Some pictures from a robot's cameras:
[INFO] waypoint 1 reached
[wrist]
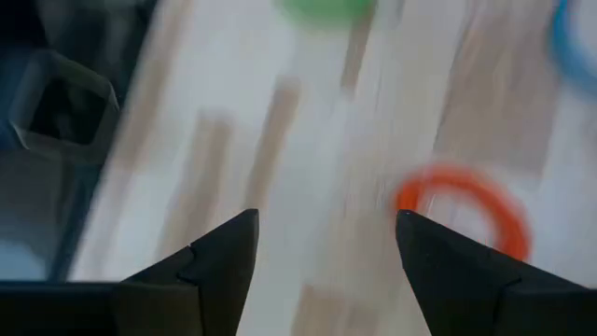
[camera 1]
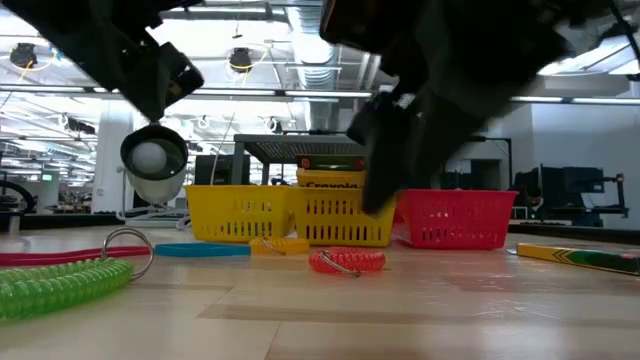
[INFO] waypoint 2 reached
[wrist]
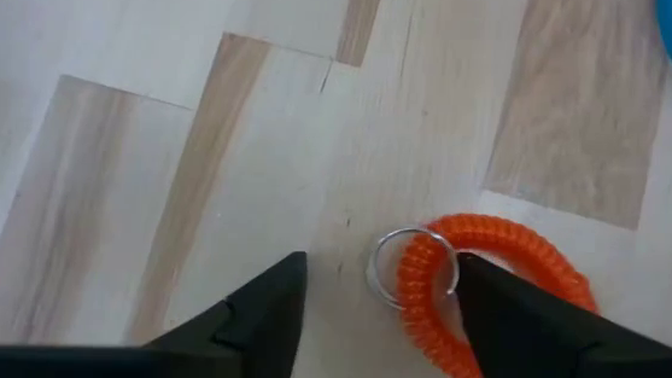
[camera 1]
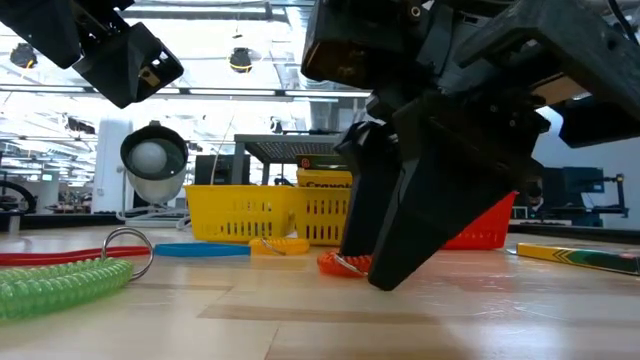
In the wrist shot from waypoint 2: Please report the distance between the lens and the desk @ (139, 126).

0.118 m

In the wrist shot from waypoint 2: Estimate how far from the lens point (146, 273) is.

0.112 m

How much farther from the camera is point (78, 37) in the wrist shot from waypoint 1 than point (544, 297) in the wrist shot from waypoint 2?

0.094 m

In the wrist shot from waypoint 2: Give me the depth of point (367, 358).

0.108 m

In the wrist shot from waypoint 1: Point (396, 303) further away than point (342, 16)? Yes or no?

No

